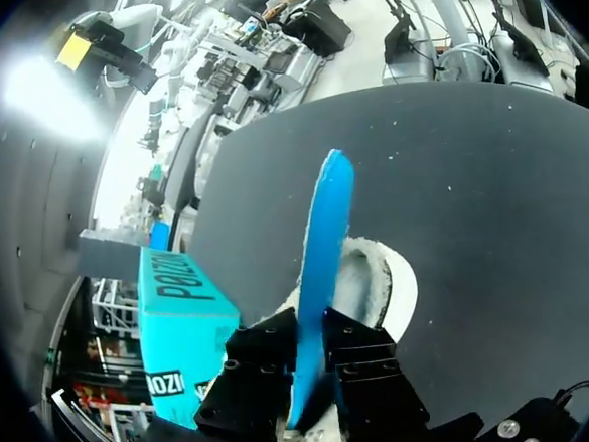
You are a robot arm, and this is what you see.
In terms of distance to the camera, which is greater: the blue insole at (x=322, y=238) or the point at (x=397, y=336)? Tell me briefly.

That's the point at (x=397, y=336).

Measure how far the blue insole at (x=322, y=238) and the point at (x=463, y=302) are from each other. (in cm) A rough figure will do. Tell me briefly.

Roughly 12cm in a straight line.

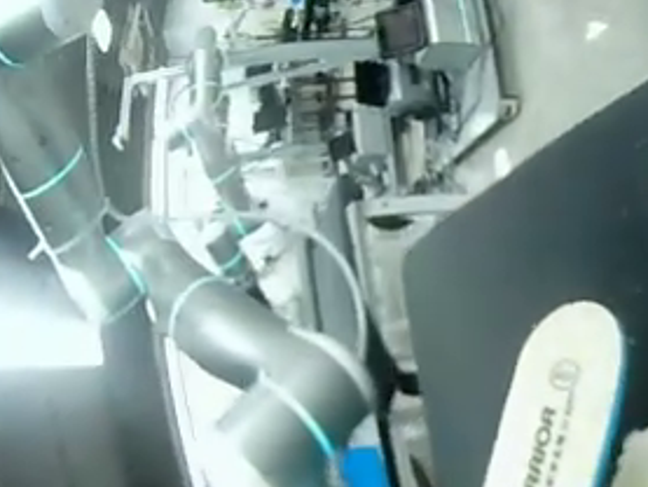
In terms of distance to the camera, which is greater: the point at (x=260, y=118) or the point at (x=382, y=43)? Tell me briefly.

That's the point at (x=260, y=118).

Measure how far the point at (x=455, y=354) and the point at (x=452, y=431) are from each other. (in cm) A rough figure will do. Tell me briefly.

Roughly 12cm in a straight line.

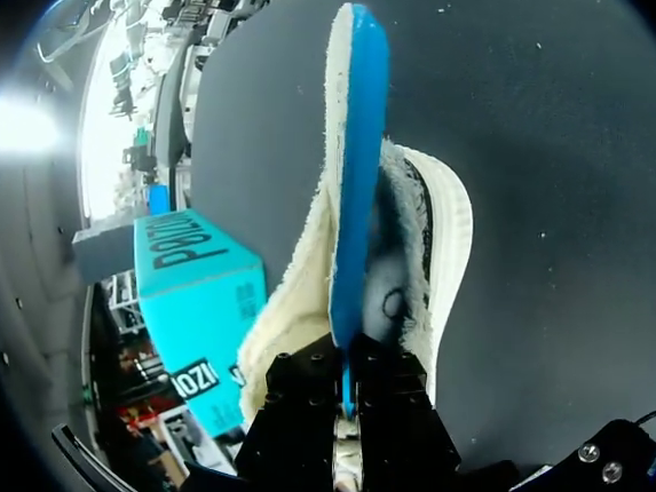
In terms of distance to the camera, which is greater: the point at (x=161, y=307) or the insole at (x=354, y=171)? Tell me briefly.

That's the point at (x=161, y=307).

Measure how far the point at (x=281, y=176) and the insole at (x=354, y=171) are from each other. (in cm) A rough figure will do. Tell me briefly.

Roughly 17cm in a straight line.

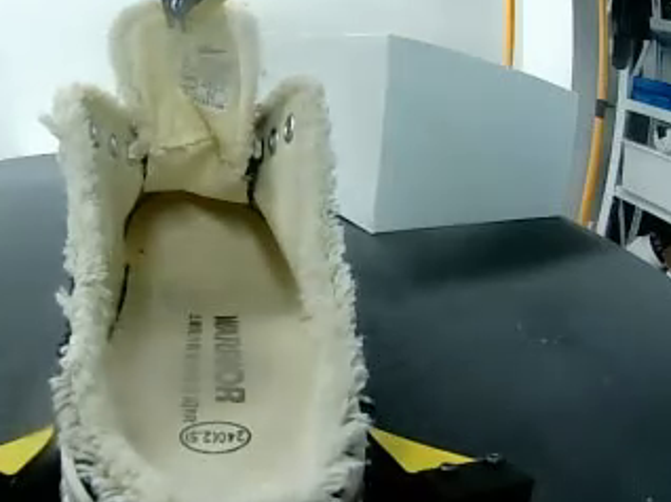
In terms of distance to the camera, which is greater: the point at (x=72, y=1) or the shoe tongue at (x=193, y=64)? Tell me briefly.

That's the point at (x=72, y=1).

Measure how far the point at (x=560, y=184) and the shoe tongue at (x=193, y=64) are from each other. (in cm) A rough figure will do. Tell me briefly.

Roughly 43cm in a straight line.

